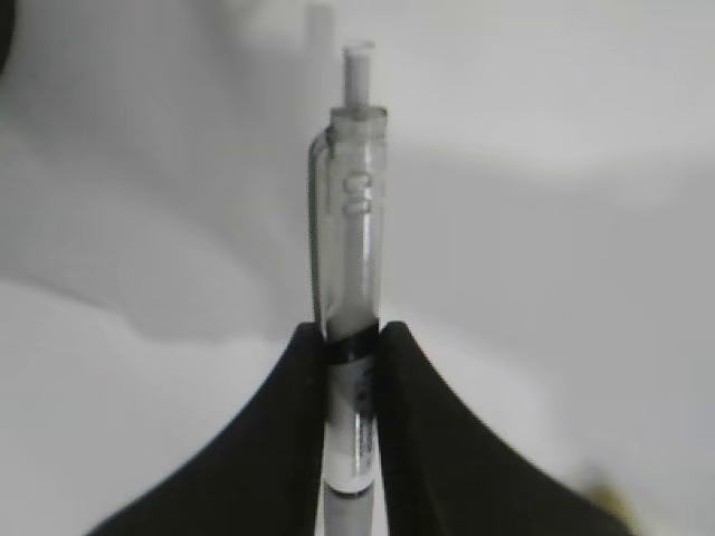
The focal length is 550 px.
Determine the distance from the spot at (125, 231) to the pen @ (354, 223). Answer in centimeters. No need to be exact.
7 centimeters.
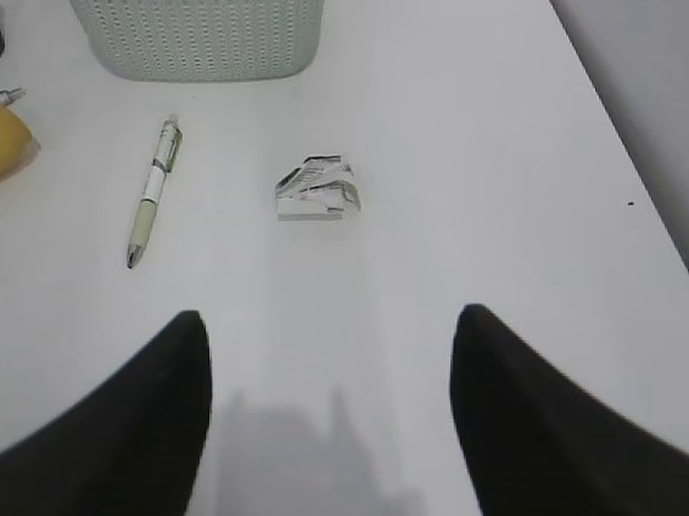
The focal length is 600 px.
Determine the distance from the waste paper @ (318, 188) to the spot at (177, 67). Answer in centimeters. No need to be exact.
17 centimeters.
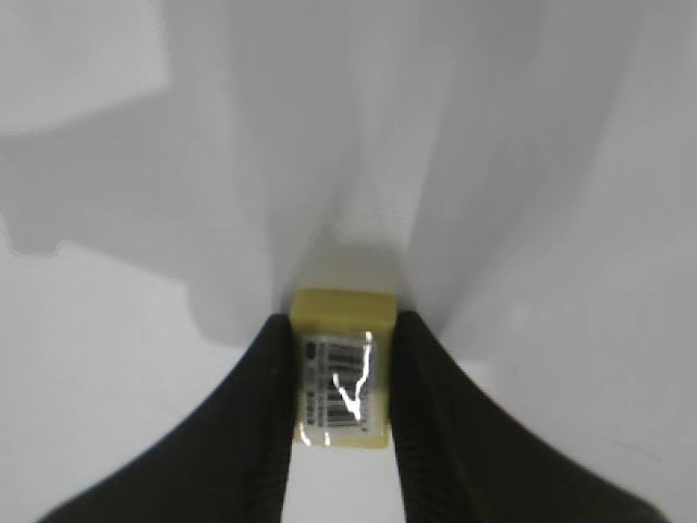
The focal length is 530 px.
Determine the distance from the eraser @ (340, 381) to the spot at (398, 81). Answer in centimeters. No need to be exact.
6 centimeters.
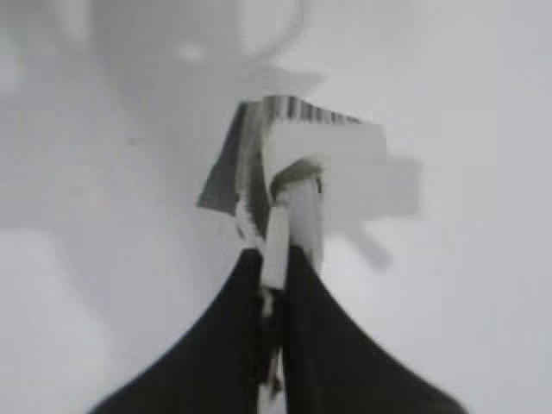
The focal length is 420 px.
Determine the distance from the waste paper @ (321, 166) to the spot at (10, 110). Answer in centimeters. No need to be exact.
10 centimeters.
